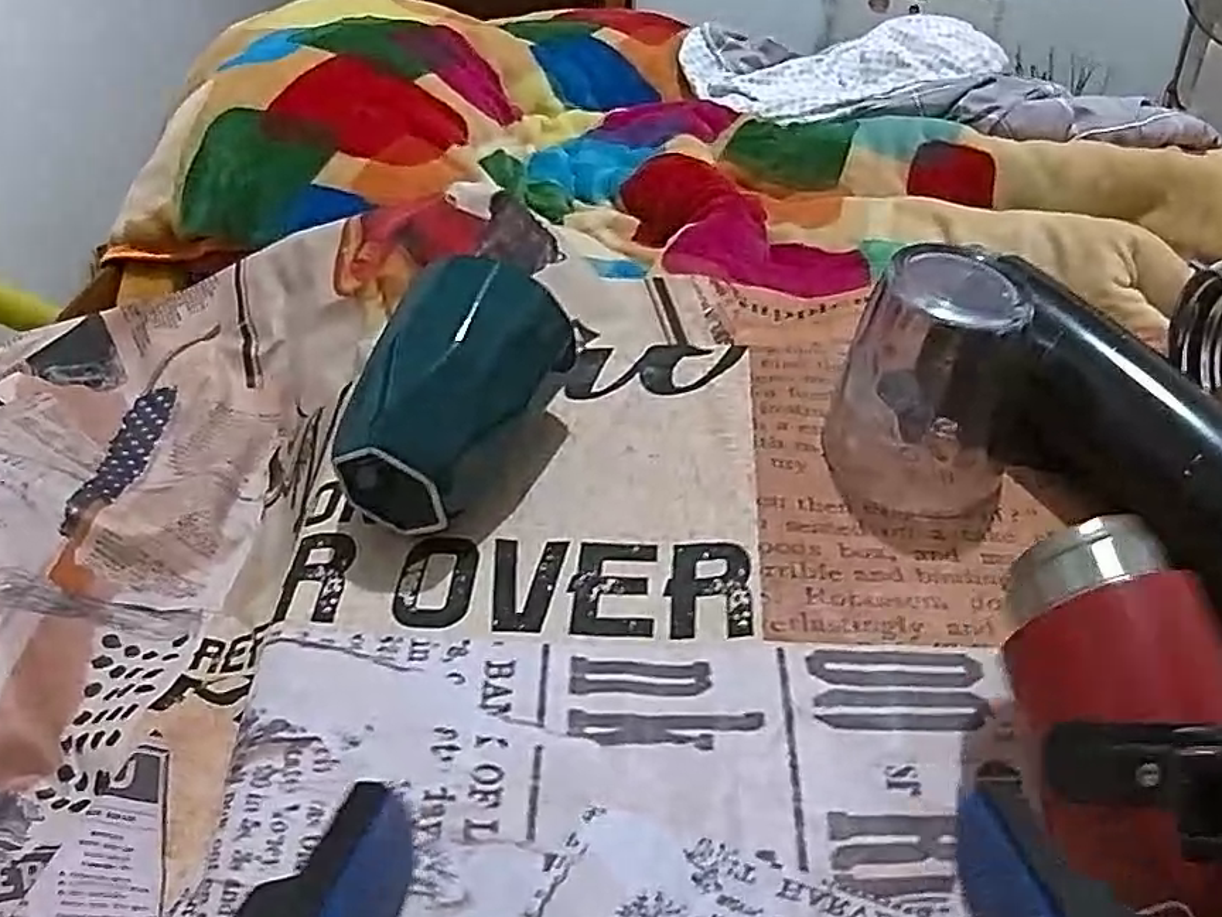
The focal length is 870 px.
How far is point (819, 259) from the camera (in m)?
0.641
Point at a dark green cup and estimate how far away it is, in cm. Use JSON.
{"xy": [460, 406], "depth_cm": 27.8}
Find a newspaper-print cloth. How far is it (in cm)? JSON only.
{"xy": [542, 736], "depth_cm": 25.3}
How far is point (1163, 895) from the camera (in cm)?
16.7
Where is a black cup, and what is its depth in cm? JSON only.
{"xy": [1177, 447], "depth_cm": 28.0}
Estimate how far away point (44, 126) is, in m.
1.098
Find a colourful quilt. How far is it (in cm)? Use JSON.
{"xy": [542, 113], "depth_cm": 82.7}
